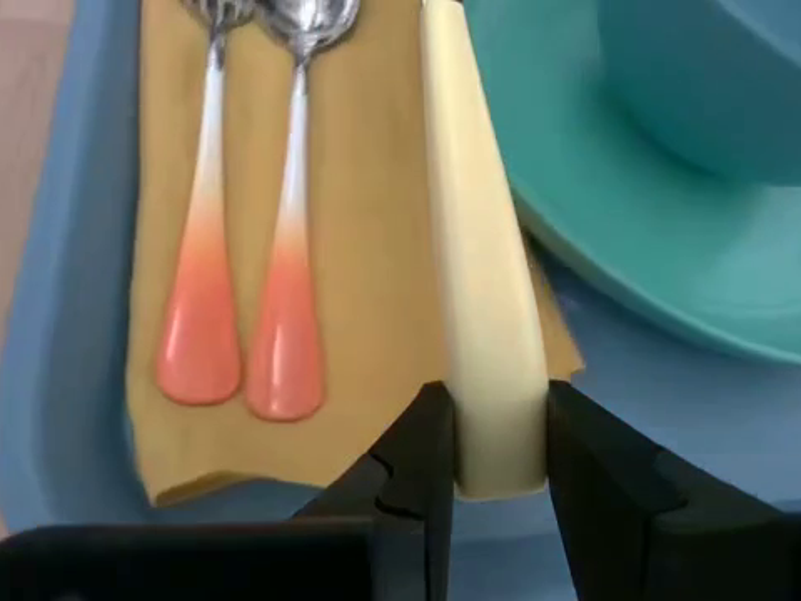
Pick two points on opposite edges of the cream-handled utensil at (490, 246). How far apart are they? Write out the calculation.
True span ≈ 1.8 cm
Opposite edges: (438, 251), (523, 244)
Apparent span = √((523 − 438)² + (251 − 244)²) = 85 px
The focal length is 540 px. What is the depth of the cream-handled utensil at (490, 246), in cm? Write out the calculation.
Distance from the camera = focal length × true span / apparent span = 540 × 1.8 / 85 = 11.4 cm
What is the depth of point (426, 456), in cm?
7.3
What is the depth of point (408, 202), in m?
0.18
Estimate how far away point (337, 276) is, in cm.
16.5
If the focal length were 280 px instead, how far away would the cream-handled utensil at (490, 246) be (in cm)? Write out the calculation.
Distance from the camera = focal length × true span / apparent span = 280 × 1.8 / 85 = 5.9 cm
